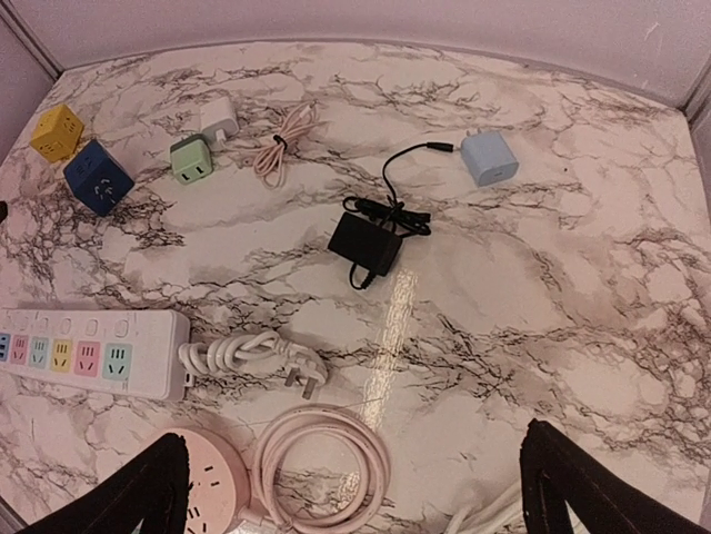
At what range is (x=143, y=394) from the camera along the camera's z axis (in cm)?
28.1

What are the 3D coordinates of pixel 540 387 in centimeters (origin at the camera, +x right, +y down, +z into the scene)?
(15.5, 9.8, 26.9)

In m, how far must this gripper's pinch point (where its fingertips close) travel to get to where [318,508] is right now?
0.22

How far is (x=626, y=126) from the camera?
34.7 cm

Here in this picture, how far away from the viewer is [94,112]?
0.50 meters

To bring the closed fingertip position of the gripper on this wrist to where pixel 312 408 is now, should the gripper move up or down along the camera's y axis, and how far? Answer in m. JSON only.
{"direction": "down", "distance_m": 0.061}

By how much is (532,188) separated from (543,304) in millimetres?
115

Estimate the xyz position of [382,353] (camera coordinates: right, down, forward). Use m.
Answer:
(0.029, 0.070, 0.299)

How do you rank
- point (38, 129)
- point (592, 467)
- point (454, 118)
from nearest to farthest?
point (592, 467) → point (454, 118) → point (38, 129)

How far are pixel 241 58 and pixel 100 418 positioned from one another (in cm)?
48.3

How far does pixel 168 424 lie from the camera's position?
29.9 centimetres

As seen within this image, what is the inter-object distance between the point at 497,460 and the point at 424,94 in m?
0.37

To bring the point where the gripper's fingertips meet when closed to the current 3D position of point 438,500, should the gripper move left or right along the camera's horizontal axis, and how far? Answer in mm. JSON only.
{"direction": "right", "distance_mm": 69}

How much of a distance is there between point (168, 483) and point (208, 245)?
1.016 ft

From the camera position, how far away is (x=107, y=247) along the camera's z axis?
38.3 cm

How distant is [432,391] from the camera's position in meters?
0.28

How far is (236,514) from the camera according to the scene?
0.24 m

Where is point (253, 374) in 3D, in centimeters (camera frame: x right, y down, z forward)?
(-7.8, 9.2, 30.7)

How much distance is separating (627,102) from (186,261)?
0.55 m

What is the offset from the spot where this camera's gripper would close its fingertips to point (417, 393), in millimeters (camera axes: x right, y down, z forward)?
(54, 48, 190)

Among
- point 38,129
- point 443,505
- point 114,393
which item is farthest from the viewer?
point 38,129

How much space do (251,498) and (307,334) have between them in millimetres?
148

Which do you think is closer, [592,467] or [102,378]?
[592,467]

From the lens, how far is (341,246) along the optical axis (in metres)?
0.31

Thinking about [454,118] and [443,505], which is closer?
[443,505]

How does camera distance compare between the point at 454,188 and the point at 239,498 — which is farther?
the point at 454,188

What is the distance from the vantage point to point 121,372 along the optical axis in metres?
0.29
